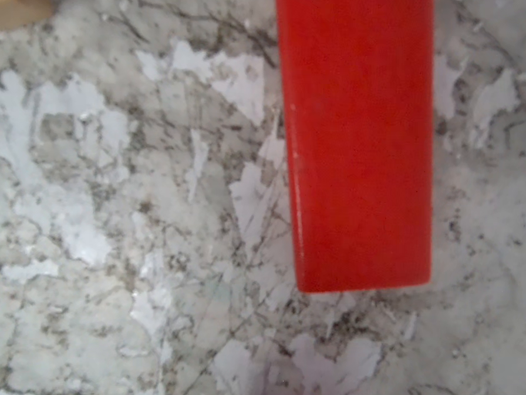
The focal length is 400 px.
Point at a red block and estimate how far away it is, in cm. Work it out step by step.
Pixel: (353, 3)
Edges: (285, 127), (432, 117)
Size in the image = √((432 − 285)² + (127 − 117)²) = 147 px
Real size ≈ 2.9 cm
Depth = focal length × real size ÷ size in the image = 400 × 2.9 ÷ 147 = 7.9 cm
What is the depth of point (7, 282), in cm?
9.4
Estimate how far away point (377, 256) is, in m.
0.083
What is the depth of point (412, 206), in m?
0.081
